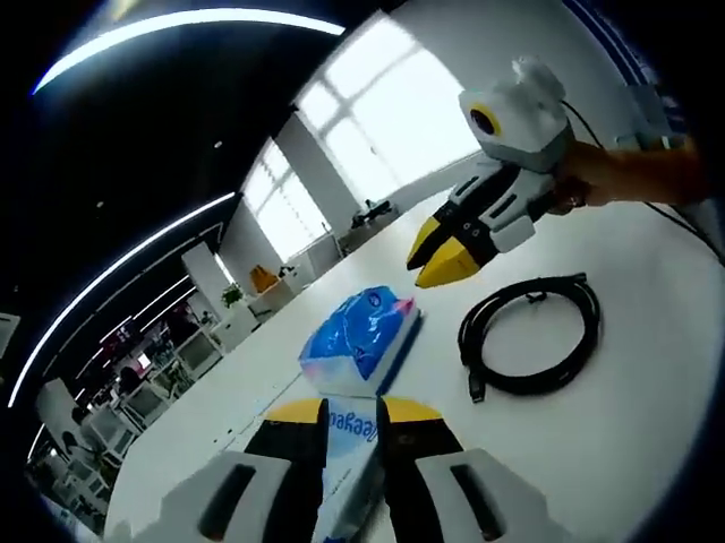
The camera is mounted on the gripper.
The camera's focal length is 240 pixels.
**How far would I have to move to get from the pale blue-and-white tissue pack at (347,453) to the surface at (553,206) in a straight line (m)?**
roughly 0.233 meters

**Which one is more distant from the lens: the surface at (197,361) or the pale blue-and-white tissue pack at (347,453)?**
The surface at (197,361), I'd say.

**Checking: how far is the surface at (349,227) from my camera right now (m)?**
Close to 2.981 meters.

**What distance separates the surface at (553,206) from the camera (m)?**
The camera is 0.125 meters from the surface at (553,206).

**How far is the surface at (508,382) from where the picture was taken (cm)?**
It's roughly 13.2 centimeters from the lens.

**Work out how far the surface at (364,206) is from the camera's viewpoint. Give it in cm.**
The depth is 271.7 centimeters.

